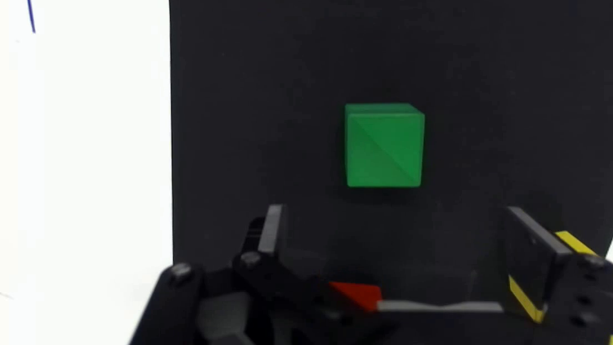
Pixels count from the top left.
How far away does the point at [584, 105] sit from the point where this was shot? 300mm
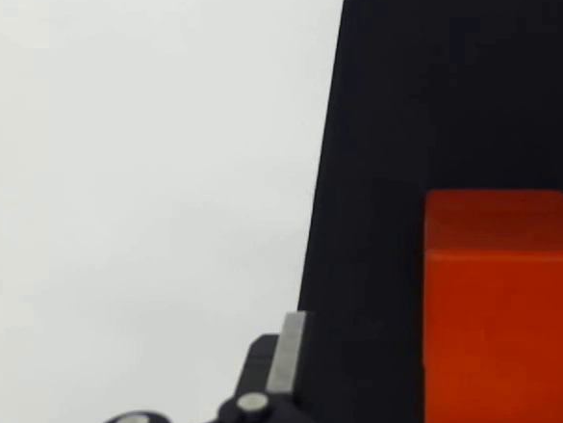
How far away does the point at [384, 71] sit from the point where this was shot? 254mm
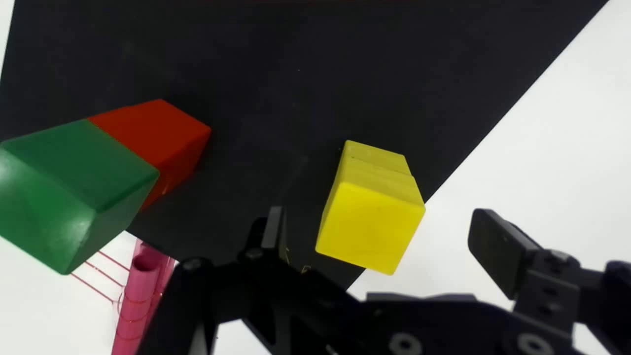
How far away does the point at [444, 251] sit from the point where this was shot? 334mm
